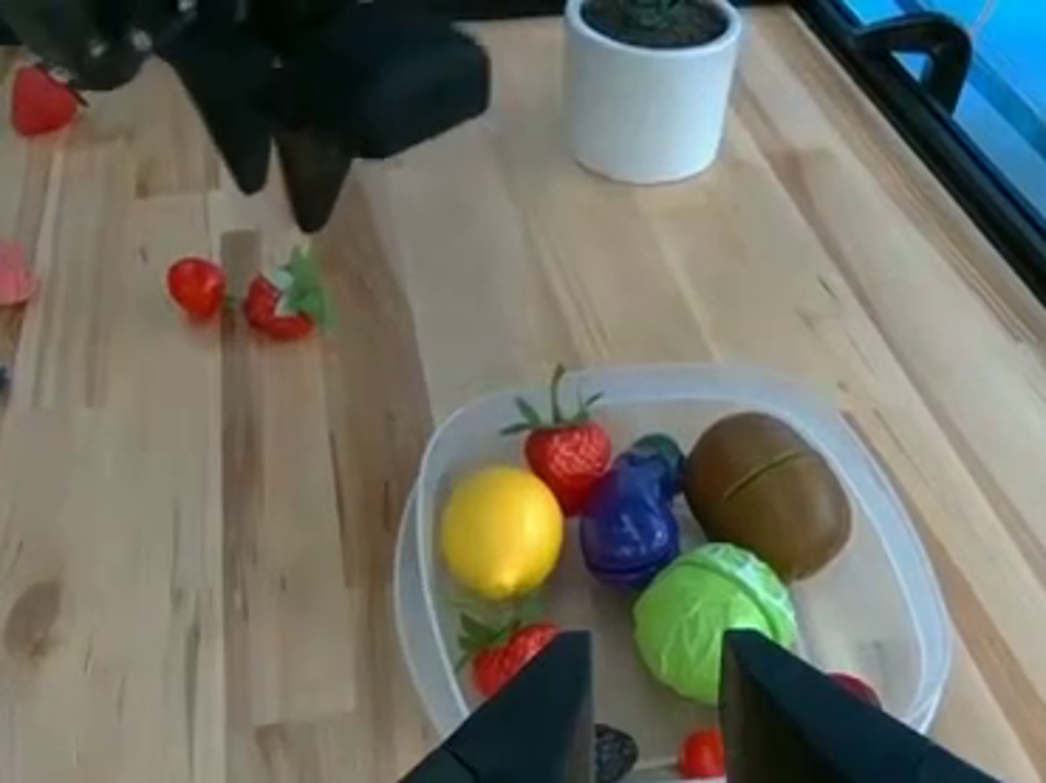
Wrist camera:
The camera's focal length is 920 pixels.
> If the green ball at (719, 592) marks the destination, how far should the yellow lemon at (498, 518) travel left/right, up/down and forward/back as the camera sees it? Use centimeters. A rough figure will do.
7 to the right; 2 down; 2 back
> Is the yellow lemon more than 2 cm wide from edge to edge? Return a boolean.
True
